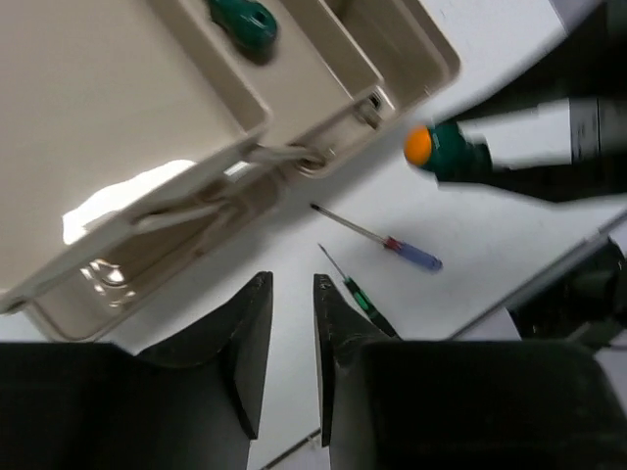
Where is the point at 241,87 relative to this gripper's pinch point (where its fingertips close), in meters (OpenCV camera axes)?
(-0.029, -0.096, 0.051)

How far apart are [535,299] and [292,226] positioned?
0.327m

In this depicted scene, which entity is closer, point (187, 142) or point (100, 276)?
point (187, 142)

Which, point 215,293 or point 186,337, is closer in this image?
point 186,337

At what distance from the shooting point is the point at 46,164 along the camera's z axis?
0.204 meters

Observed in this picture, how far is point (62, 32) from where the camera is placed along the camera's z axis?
21.6 cm

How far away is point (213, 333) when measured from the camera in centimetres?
8.7

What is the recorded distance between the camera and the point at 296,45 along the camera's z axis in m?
0.322

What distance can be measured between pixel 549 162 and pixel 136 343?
1.230 feet

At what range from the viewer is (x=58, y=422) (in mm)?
32

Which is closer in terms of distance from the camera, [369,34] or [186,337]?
[186,337]

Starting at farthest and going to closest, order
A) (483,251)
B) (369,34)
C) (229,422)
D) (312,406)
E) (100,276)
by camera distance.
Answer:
(483,251) → (369,34) → (312,406) → (100,276) → (229,422)

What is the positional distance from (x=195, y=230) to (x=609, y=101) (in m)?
0.353

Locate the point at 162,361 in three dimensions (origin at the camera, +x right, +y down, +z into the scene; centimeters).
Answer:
(-2.5, 2.1, 6.6)

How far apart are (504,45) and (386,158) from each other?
0.265 metres

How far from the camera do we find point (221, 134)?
0.230 m

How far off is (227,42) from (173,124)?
12.4 cm

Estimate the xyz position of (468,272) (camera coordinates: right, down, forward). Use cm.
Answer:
(20.3, 4.2, 47.8)

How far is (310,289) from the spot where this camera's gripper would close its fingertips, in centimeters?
28.2

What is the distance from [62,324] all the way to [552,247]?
565 mm

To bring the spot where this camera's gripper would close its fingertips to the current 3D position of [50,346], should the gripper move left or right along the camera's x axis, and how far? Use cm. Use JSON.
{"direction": "left", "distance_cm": 1.8}

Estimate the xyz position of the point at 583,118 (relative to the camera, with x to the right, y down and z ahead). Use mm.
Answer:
(147, -64, 202)

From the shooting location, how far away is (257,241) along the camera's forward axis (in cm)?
42.2

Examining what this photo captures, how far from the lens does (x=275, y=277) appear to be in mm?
421

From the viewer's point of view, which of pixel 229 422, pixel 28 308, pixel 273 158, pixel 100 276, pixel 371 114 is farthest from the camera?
pixel 100 276

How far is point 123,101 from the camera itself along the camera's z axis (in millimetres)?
218

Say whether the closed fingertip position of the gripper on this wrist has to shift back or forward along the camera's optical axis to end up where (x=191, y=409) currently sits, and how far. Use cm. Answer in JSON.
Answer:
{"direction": "back", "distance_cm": 9.3}
